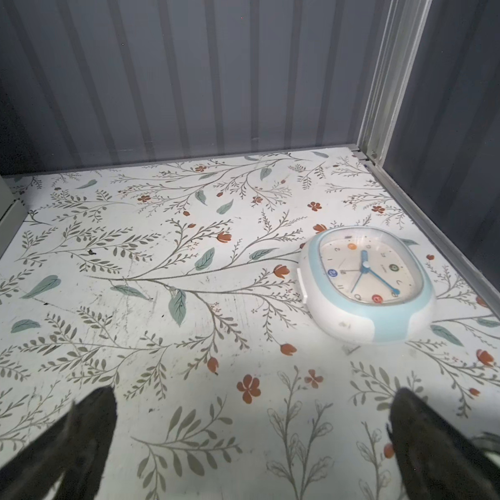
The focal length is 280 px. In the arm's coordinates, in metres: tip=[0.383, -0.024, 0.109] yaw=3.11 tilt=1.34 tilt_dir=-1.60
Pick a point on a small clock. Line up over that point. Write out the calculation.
Small clock: at (363, 280)
Going straight down, the gripper lands at: (249, 482)
Error right in the picture ≈ 0.090 m
Error up in the picture ≈ 0.113 m
Picture right, in the arm's axes = (cos(yaw), sin(yaw)) = (cos(3.11), sin(3.11)) = (-1.000, 0.032)
Picture up, in the arm's axes = (-sin(yaw), cos(yaw)) = (-0.032, -1.000)
Move = error right · picture right + error up · picture up = 0.090 · (-1.000, 0.032) + 0.113 · (-0.032, -1.000) = (-0.094, -0.110) m
Goal = tip + move = (0.383, -0.024) + (-0.094, -0.110) = (0.289, -0.134) m
Distance to move = √((-0.094)² + (-0.110)²) = 0.145 m
Already lined up (within 0.02 m)? 0.145 ≥ 0.02, so no
